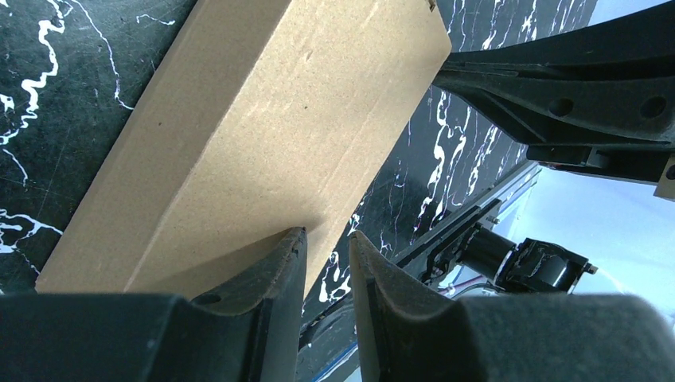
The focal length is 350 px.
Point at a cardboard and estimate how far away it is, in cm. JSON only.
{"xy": [291, 79], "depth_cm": 10.8}
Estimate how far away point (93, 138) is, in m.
0.123
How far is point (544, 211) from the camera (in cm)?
69.9
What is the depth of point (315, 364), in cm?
34.1
